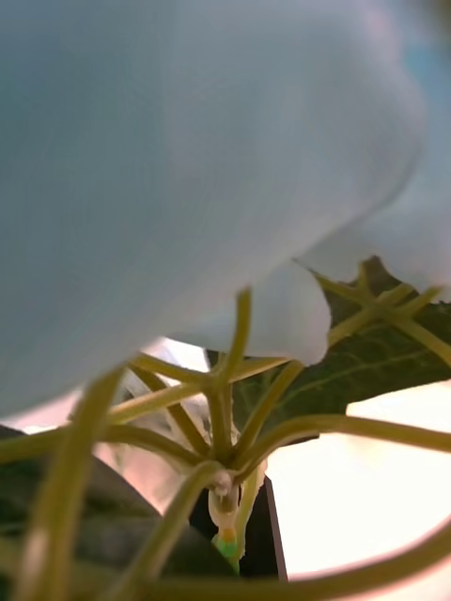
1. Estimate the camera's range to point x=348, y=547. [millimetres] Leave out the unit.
246
